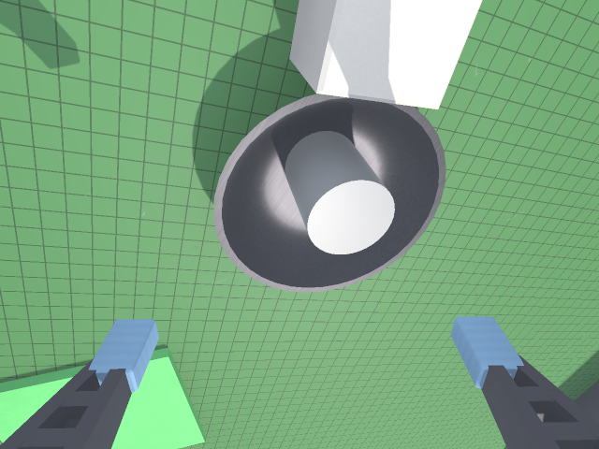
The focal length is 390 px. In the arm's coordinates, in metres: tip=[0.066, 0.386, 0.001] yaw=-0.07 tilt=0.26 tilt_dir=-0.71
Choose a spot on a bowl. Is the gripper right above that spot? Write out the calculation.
Bowl: pixel (271, 211)
Where the gripper would land: (262, 179)
Error right in the image: about 0.003 m
Error up in the image: about -0.017 m
Image right, in the arm's axes = (cos(yaw), sin(yaw)) = (cos(-0.07), sin(-0.07)) = (0.998, -0.070)
Image up, in the arm's axes = (-sin(yaw), cos(yaw)) = (0.070, 0.998)
Move = error right * image right + error up * image up = 0.003 * (0.998, -0.070) + (-0.017) * (0.070, 0.998) = (0.002, -0.017) m
Target = tip + move = (0.066, 0.386) + (0.002, -0.017) = (0.068, 0.369) m
Distance to move = sqrt(0.002^2 + (-0.017)^2) = 0.017 m
Lined up (within 0.02 m)? 0.017 < 0.02, so yes
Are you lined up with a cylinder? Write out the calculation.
Cylinder: pixel (338, 194)
Where the gripper would land: (262, 179)
Error right in the image: about 0.020 m
Error up in the image: about 0.014 m (as if seen from straight overhead; perspective puts the point's pixel below the landing spot)
Image right, in the arm's axes = (cos(yaw), sin(yaw)) = (cos(-0.07), sin(-0.07)) = (0.998, -0.070)
Image up, in the arm's axes = (-sin(yaw), cos(yaw)) = (0.070, 0.998)
Move = error right * image right + error up * image up = 0.020 * (0.998, -0.070) + 0.014 * (0.070, 0.998) = (0.021, 0.013) m
Target = tip + move = (0.066, 0.386) + (0.021, 0.013) = (0.087, 0.399) m
Distance to move = sqrt(0.021^2 + 0.013^2) = 0.025 m
Lined up (within 0.02 m)? 0.025 >= 0.02, so no
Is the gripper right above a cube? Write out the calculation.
Cube: pixel (382, 48)
Where the gripper would land: (262, 179)
Error right in the image: about 0.030 m
Error up in the image: about 0.057 m
Image right, in the arm's axes = (cos(yaw), sin(yaw)) = (cos(-0.07), sin(-0.07)) = (0.998, -0.070)
Image up, in the arm's axes = (-sin(yaw), cos(yaw)) = (0.070, 0.998)
Move = error right * image right + error up * image up = 0.030 * (0.998, -0.070) + 0.057 * (0.070, 0.998) = (0.034, 0.055) m
Target = tip + move = (0.066, 0.386) + (0.034, 0.055) = (0.100, 0.441) m
Distance to move = sqrt(0.034^2 + 0.055^2) = 0.065 m
Lined up (within 0.02 m)? 0.065 >= 0.02, so no
